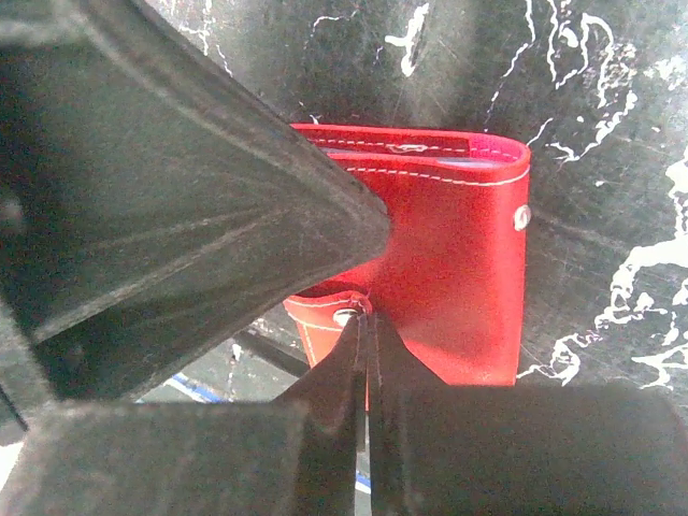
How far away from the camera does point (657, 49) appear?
8.7 cm

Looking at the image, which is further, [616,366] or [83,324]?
[616,366]

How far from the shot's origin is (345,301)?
0.145m

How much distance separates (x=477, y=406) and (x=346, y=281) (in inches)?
4.45

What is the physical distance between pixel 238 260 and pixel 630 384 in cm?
12.5

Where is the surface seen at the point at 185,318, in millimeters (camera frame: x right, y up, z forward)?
(-32, -12, 97)

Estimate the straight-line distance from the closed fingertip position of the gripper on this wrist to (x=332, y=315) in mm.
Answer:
12

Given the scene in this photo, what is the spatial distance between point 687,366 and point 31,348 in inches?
6.08

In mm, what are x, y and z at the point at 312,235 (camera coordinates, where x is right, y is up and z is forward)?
(-7, 5, 103)

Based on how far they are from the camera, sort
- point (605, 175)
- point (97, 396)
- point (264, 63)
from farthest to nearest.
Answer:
point (264, 63), point (605, 175), point (97, 396)

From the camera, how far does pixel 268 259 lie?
100 millimetres

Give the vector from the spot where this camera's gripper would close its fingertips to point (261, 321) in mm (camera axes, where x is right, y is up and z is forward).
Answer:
(-45, -8, 62)

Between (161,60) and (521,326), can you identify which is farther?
(521,326)

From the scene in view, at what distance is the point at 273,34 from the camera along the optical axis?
12.2 cm

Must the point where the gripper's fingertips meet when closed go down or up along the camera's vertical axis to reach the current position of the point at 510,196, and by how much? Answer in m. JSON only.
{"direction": "up", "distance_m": 0.035}

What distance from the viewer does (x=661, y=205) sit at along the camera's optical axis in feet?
0.340

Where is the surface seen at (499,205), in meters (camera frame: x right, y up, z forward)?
(0.035, 0.012, 0.104)

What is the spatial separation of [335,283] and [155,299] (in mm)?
65

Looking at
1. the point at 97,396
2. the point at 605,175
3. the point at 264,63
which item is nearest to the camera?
the point at 97,396

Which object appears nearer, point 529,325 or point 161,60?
point 161,60

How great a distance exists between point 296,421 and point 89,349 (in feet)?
0.220

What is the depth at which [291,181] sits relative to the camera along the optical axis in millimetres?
88

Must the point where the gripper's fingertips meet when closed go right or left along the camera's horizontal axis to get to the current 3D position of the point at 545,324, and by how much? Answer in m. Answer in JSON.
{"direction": "right", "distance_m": 0.054}

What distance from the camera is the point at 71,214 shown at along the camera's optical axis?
7.1 centimetres

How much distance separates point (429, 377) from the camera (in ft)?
0.288

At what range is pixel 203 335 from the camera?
0.317 feet

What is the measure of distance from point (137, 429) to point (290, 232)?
0.068m
